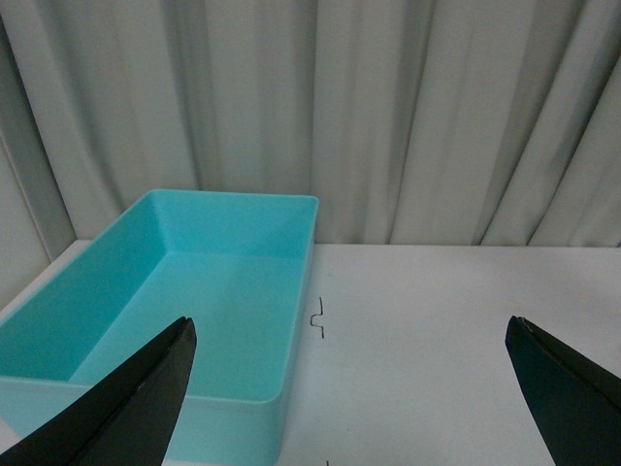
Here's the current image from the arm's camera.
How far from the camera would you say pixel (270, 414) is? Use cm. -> Seen from the camera, pixel (270, 414) lies at a depth of 27.3 cm.
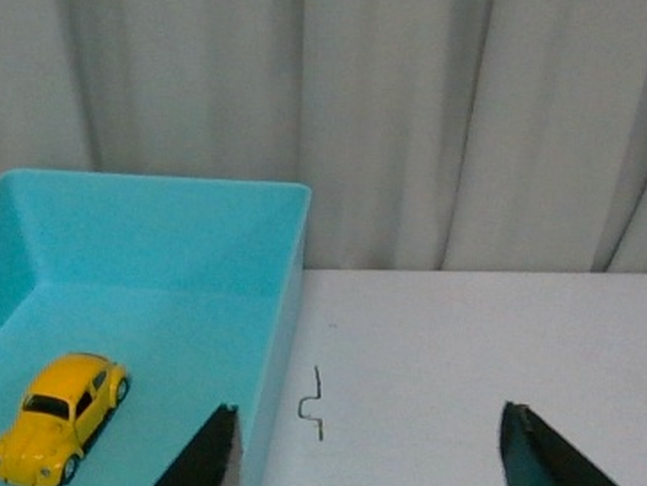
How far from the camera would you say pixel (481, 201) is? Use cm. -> Seen from the camera, pixel (481, 201) lies at a depth of 58.2 cm.
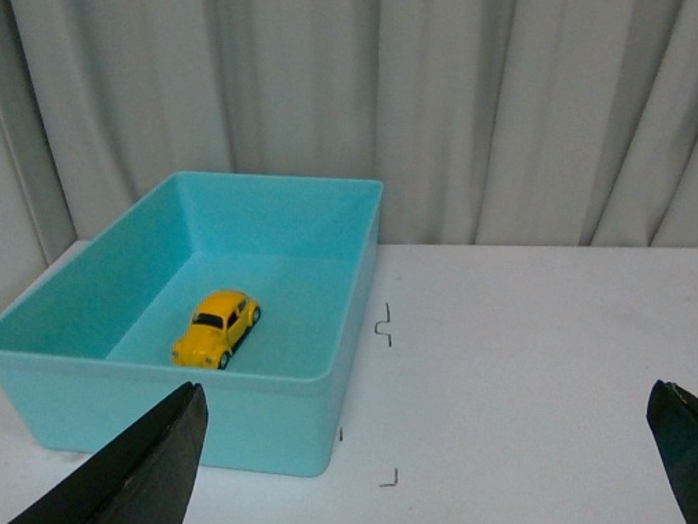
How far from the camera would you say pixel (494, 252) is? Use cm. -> Seen from the camera, pixel (494, 252) lies at a depth of 66.7 cm.
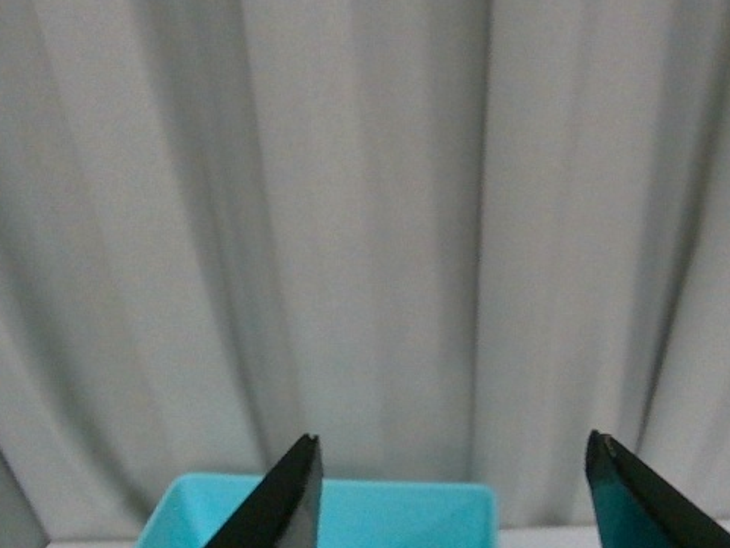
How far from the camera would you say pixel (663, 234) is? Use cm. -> Seen from the camera, pixel (663, 234) lies at a depth of 36.7 cm.
